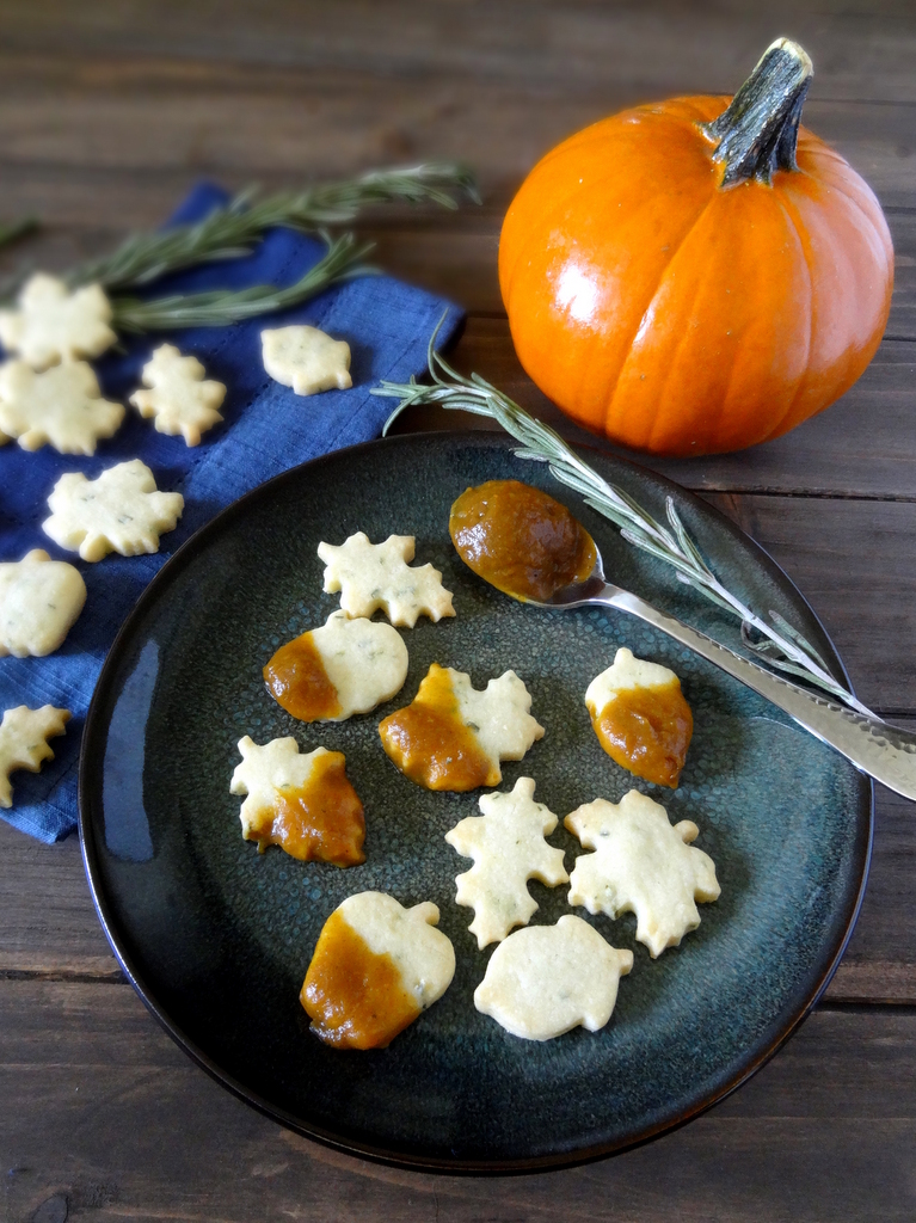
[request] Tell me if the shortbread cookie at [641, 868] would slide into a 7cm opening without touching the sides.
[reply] Yep
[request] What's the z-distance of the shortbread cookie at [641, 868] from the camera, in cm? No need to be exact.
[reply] 32cm
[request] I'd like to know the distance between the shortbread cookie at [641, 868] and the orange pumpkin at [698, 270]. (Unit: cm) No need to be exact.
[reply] 17cm
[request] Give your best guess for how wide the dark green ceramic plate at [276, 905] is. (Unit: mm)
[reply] 213mm
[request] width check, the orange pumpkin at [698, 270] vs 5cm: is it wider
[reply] Yep
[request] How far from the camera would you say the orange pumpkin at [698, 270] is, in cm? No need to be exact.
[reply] 35cm
